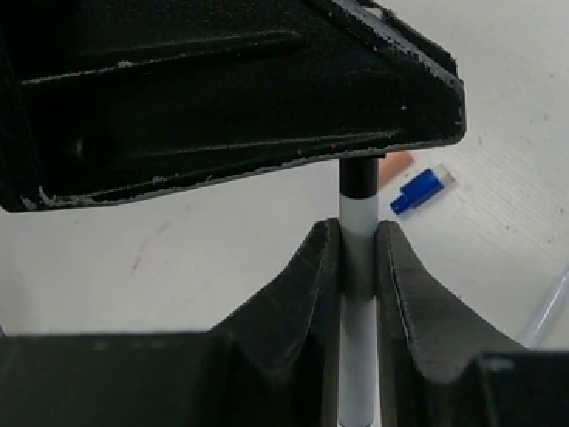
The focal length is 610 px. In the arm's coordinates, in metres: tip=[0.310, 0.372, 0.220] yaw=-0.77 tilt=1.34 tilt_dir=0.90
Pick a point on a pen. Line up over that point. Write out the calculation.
Pen: at (552, 304)
Going straight down, the gripper lands at: (357, 208)
Error right in the image: about 0.023 m
Error up in the image: about 0.007 m, ignoring height (the point only appears below the landing spot because of the viewpoint)
Image right, in the arm's axes = (cos(yaw), sin(yaw)) = (cos(-0.77), sin(-0.77)) = (0.718, -0.696)
Image up, in the arm's axes = (-sin(yaw), cos(yaw)) = (0.696, 0.718)
Move = error right * image right + error up * image up = 0.023 * (0.718, -0.696) + 0.007 * (0.696, 0.718) = (0.021, -0.011) m
Target = tip + move = (0.310, 0.372) + (0.021, -0.011) = (0.331, 0.361) m
Length of the move = sqrt(0.021^2 + (-0.011)^2) = 0.024 m
Already lined up (within 0.02 m)? 0.024 >= 0.02, so no
